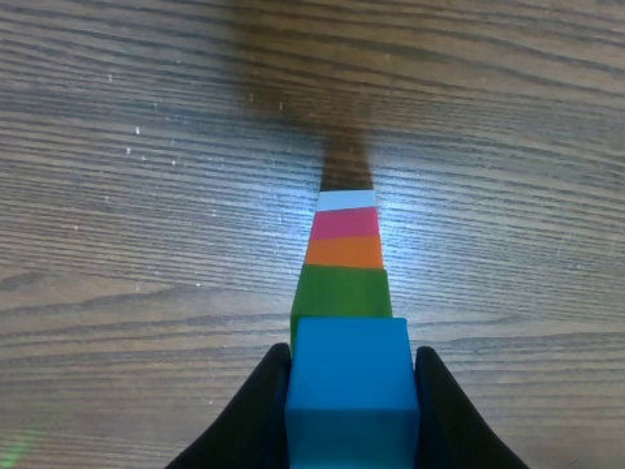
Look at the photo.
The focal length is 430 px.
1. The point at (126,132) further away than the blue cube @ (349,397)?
Yes.
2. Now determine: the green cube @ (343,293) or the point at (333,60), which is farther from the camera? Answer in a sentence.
Between the green cube @ (343,293) and the point at (333,60), the more distant from the lens is the point at (333,60).
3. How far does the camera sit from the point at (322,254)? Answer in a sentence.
Along the camera's viewing axis, the point at (322,254) is 14.1 cm out.
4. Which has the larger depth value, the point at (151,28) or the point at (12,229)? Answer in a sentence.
Between the point at (151,28) and the point at (12,229), the object deeper in the scene is the point at (12,229).
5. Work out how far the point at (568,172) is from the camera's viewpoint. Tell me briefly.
The depth of the point at (568,172) is 18.8 cm.
